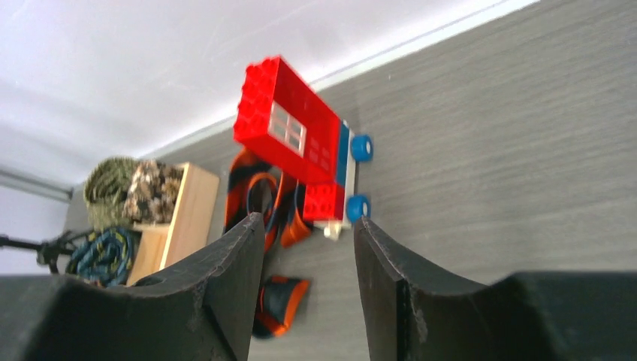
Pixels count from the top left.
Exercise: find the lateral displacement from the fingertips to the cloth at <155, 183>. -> I'd say 7.0 in left.
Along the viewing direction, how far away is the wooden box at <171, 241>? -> 14.4 in.
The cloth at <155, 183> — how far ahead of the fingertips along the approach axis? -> That'd be 6.2 in.
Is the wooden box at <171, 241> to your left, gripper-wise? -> Yes
